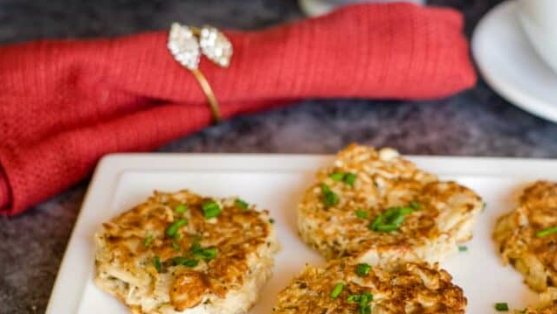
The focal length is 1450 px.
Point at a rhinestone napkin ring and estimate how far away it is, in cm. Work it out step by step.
Location: (196, 48)
Edge pixels: (187, 24), (220, 120)
Apparent size = √((220 − 187)² + (120 − 24)²) = 102 px
Physical size ≈ 4.8 cm
Depth = focal length × physical size / apparent size = 1450 × 4.8 / 102 = 68.2 cm
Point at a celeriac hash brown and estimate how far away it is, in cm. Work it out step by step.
Location: (186, 256)
Edge pixels: (96, 261), (277, 249)
Apparent size = √((277 − 96)² + (261 − 249)²) = 181 px
Physical size ≈ 7.4 cm
Depth = focal length × physical size / apparent size = 1450 × 7.4 / 181 = 59.3 cm
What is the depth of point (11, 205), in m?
0.66
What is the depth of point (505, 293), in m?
0.61
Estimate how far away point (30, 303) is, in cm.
61.1
